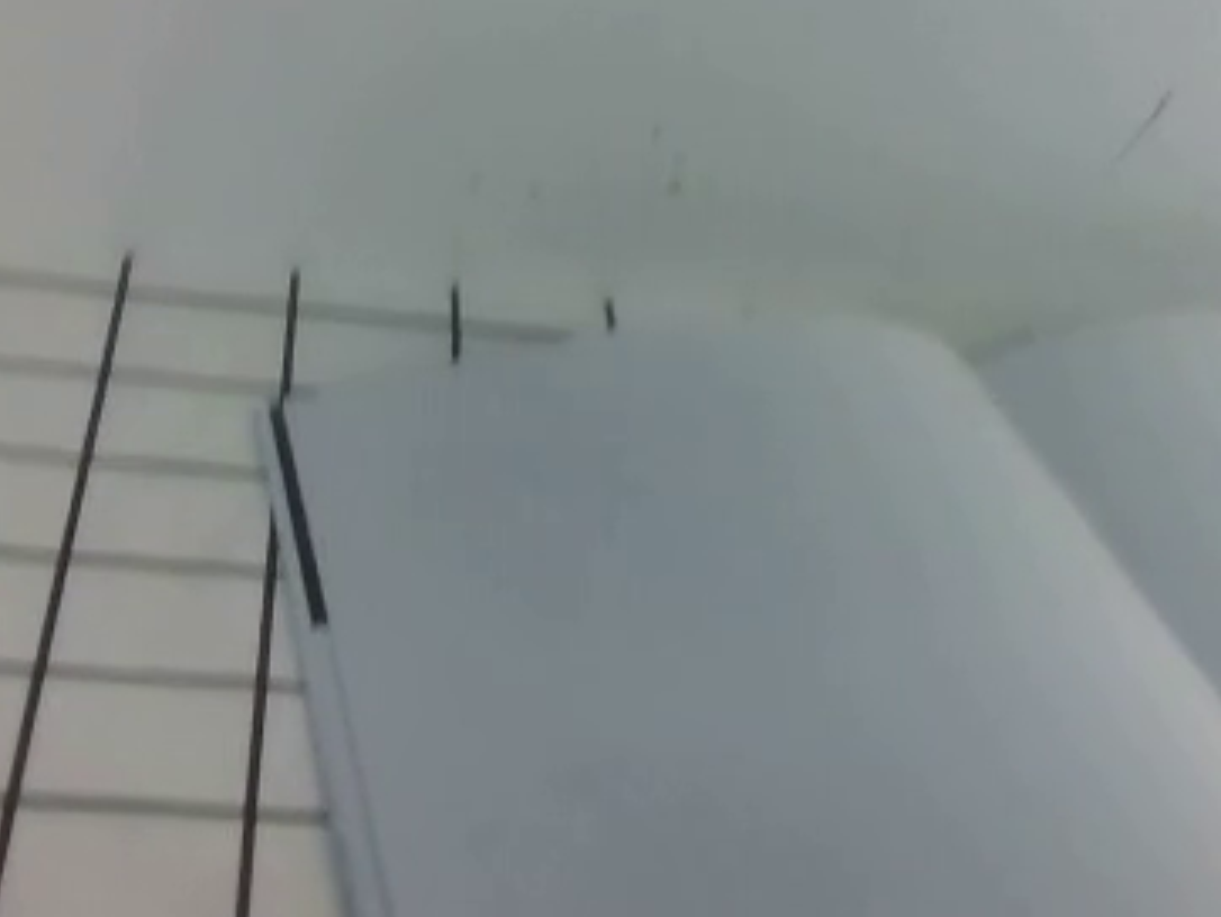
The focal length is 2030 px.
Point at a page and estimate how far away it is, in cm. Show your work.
Location: (763, 750)
Edge pixels: (313, 722), (1220, 703)
Span in the image = sqrt((1220 - 313)**2 + (722 - 703)**2) = 907 px
Actual span ~ 23.6 cm
Distance = focal length * actual span / span in the image = 2030 * 23.6 / 907 = 52.8 cm
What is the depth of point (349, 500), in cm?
58.3
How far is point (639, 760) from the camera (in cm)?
50.2
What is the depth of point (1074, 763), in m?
0.508
